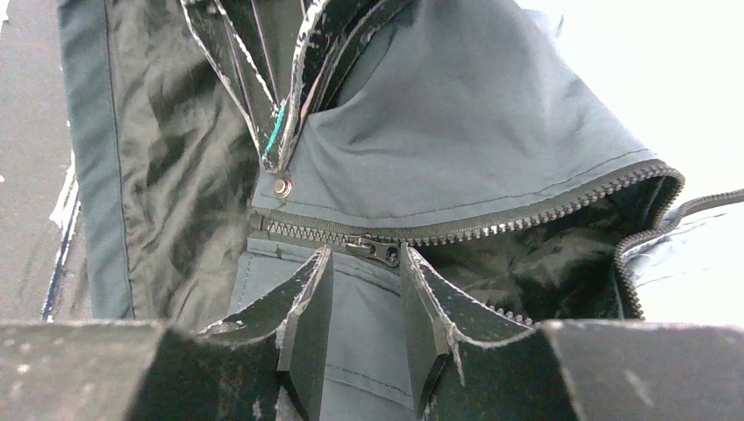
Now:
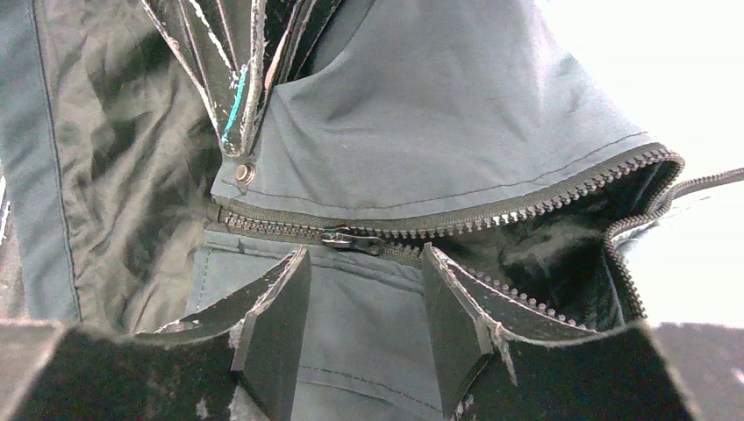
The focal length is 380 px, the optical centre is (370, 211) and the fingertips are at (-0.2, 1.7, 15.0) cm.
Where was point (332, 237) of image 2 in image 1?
[355, 242]
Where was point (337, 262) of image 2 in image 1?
[355, 264]
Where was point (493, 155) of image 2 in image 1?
[499, 170]
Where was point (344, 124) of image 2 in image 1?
[363, 146]
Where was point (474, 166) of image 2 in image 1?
[481, 180]
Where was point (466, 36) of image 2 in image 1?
[473, 68]
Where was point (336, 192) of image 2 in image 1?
[358, 203]
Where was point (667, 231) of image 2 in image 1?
[683, 248]
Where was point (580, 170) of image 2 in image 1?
[582, 183]
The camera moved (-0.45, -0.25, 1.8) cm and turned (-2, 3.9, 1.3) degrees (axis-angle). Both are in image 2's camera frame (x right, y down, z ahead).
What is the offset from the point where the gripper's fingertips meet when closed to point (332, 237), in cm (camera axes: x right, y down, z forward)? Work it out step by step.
Match in image 1: (355, 242)
Lens distortion: small
With the camera's turn undone = (355, 242) rotated by (2, -3.9, -1.3) degrees = (330, 229)
Parallax in y = 229 - 237 = -8 px, too small to triangulate
Depth ≈ 17.0 cm
Right of the camera = (x - centre x) * depth / focal length = (332 - 370) * 17.0 / 380 = -1.7 cm
Down from the camera = (y - centre y) * depth / focal length = (237 - 211) * 17.0 / 380 = 1.2 cm
From the fingertips = (right, down, depth) - fingertips = (-1.7, 1.2, 17.0) - (-0.2, 1.7, 15.0) = (-1.5, -0.5, 2.0) cm
Would closing now pinch that exact spot? no
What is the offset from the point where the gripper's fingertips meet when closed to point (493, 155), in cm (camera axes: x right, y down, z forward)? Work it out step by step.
Match in image 1: (499, 170)
Lens distortion: small
With the camera's turn undone = (499, 170) rotated by (2, -3.9, -1.3) degrees = (470, 155)
Parallax in x = 470 - 493 = -23 px
Pixels from centre = 470 - 370 = 100 px
Depth = (focal length * move right - pixels from centre * move ahead) / parallax = (380 * (-0.45) - 100 * 1.8) / (-23) = (-171 - 180) / (-23) = -351 / (-23) = 15.3 cm
Right of the camera = (x - centre x) * depth / focal length = (493 - 370) * 15.3 / 380 = 5.0 cm
Down from the camera = (y - centre y) * depth / focal length = (155 - 211) * 15.3 / 380 = -2.3 cm
From the fingertips = (right, down, depth) - fingertips = (5.0, -2.3, 15.3) - (-0.2, 1.7, 15.0) = (5.2, -4.0, 0.3) cm
Would closing now pinch that exact spot? no
